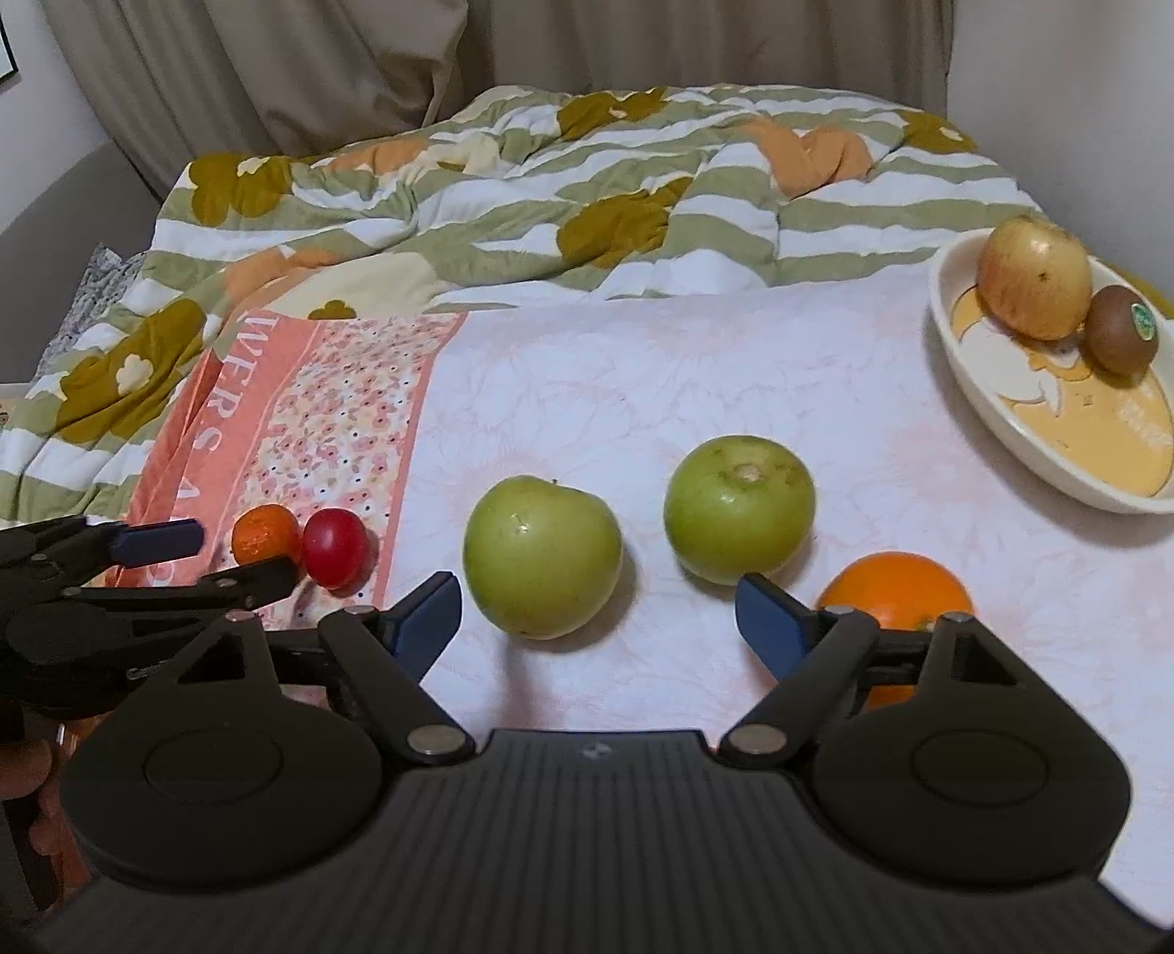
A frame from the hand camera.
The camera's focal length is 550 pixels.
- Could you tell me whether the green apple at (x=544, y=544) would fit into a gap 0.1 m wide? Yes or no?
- Yes.
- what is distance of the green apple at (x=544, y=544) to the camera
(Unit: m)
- Around 0.164 m.
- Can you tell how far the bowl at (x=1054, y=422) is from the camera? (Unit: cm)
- Around 19.6 cm.
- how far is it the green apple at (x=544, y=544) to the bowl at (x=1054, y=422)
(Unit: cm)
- Around 24.4 cm.
